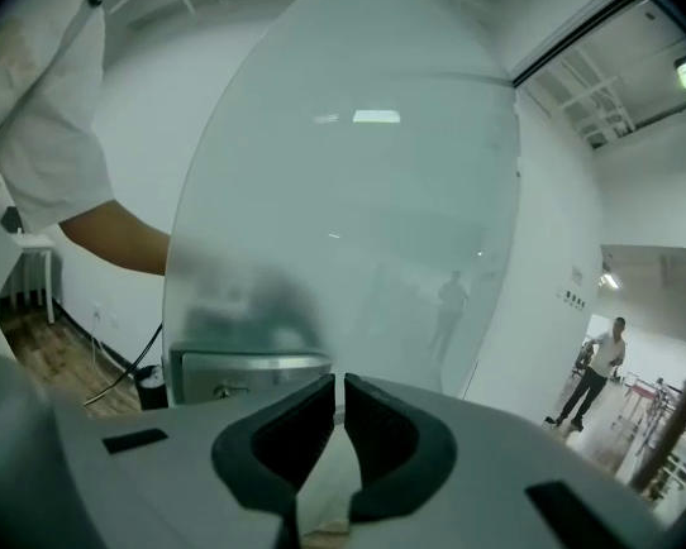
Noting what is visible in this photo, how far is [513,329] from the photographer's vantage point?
518 millimetres

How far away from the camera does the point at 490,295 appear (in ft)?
2.141

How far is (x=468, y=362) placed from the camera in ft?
2.165

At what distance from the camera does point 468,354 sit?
66.3cm
